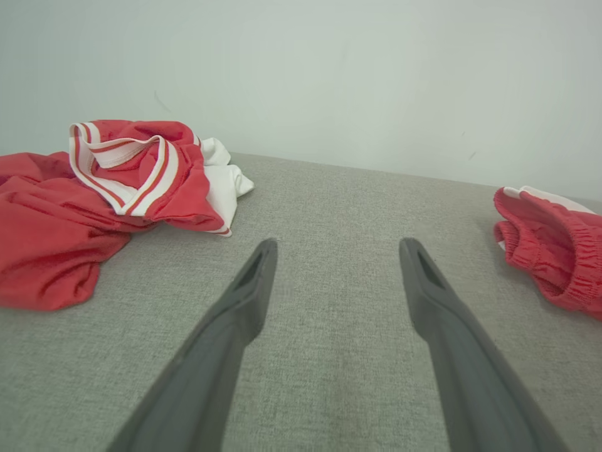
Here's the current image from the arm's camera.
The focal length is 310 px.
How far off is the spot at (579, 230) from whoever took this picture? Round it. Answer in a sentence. The camera is separated from the spot at (579, 230) by 19 cm.
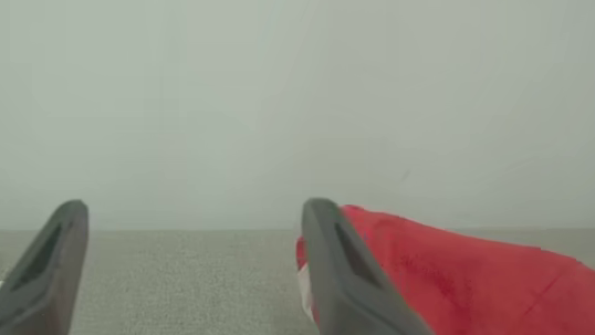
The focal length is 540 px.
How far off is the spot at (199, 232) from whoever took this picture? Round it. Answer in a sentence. The camera is separated from the spot at (199, 232) by 44 cm.
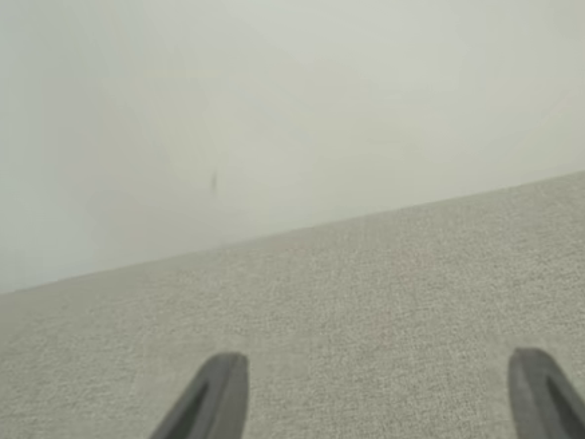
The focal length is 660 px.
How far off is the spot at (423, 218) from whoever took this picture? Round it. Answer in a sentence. The camera is separated from the spot at (423, 218) by 41 cm.
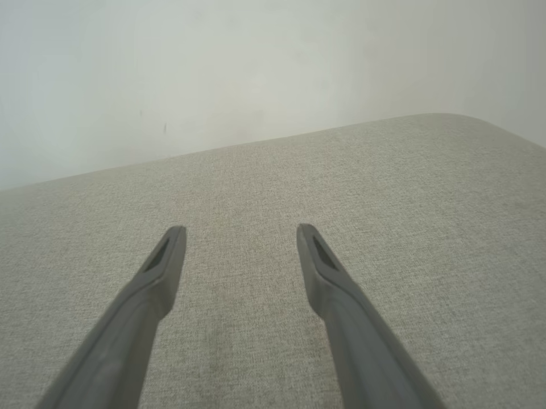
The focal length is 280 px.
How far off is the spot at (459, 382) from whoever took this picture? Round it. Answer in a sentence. The camera is separated from the spot at (459, 382) by 12 cm.
